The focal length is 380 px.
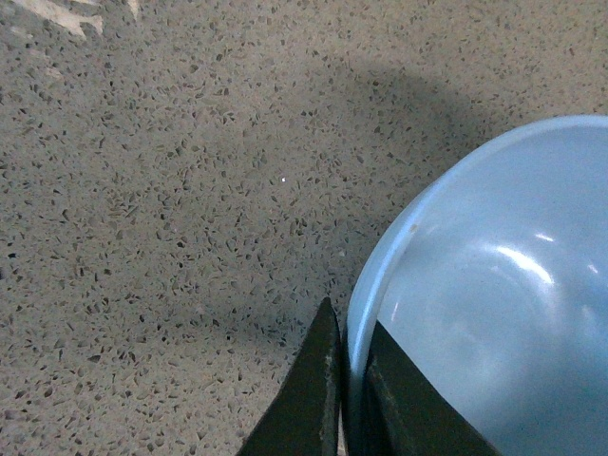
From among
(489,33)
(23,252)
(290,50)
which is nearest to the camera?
(23,252)

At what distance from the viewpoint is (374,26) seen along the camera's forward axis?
0.170m

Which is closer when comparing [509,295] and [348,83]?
[509,295]

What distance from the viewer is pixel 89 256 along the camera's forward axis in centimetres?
12.8

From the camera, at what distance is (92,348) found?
0.124 m

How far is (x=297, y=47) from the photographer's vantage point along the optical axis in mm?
159

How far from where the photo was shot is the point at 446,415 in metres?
0.063

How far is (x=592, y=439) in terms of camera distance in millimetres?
129

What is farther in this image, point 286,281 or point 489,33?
point 489,33

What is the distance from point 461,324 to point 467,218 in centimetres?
3.9

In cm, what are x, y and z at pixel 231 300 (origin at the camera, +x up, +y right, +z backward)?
(-2.4, -2.6, -13.7)

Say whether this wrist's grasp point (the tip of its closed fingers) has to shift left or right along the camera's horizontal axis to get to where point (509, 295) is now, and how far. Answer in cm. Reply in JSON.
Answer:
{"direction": "right", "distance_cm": 6.6}

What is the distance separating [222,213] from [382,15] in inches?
4.62

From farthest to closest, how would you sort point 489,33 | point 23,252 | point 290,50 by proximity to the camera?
point 489,33 → point 290,50 → point 23,252

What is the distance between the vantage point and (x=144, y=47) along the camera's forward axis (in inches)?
5.63

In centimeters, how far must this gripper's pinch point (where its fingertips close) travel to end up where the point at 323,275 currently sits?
4.6

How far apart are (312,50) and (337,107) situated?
2.7 cm

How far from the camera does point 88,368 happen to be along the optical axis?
123 millimetres

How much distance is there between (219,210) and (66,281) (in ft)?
0.184

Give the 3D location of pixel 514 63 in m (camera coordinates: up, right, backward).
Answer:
(0.085, 0.105, -0.186)

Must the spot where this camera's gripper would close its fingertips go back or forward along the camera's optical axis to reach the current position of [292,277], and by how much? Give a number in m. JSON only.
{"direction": "forward", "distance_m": 0.042}

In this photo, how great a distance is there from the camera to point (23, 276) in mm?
123

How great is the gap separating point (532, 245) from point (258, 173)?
10.3 cm

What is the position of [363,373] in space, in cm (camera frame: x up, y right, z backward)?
(-2.8, 1.2, -7.4)

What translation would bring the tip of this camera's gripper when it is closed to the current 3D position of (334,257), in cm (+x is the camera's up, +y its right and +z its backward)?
(1.2, 0.3, -4.7)

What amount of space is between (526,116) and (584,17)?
0.077 meters
